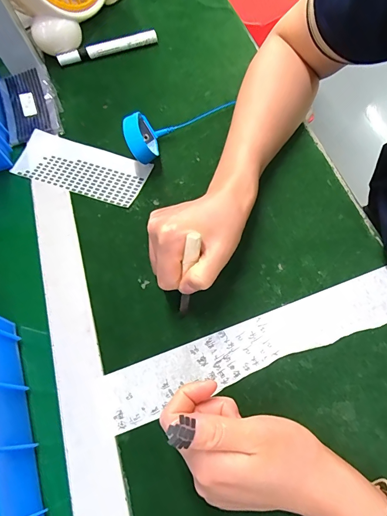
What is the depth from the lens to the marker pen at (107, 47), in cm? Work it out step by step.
Edge pixels: (57, 60), (157, 35)
Real size across the view ≈ 14.9 cm
Size in pixels = √((157 − 57)² + (60 − 35)²) = 103 px
Focal length ≈ 340 px
Depth = focal length × real size / size in pixels = 340 × 14.9 / 103 = 49.2 cm
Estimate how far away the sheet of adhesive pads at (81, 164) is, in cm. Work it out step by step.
Edge pixels: (23, 151), (142, 187)
Real size across the view ≈ 14.9 cm
Size in pixels = √((142 − 23)² + (187 − 151)²) = 124 px
Depth = focal length × real size / size in pixels = 340 × 14.9 / 124 = 40.9 cm
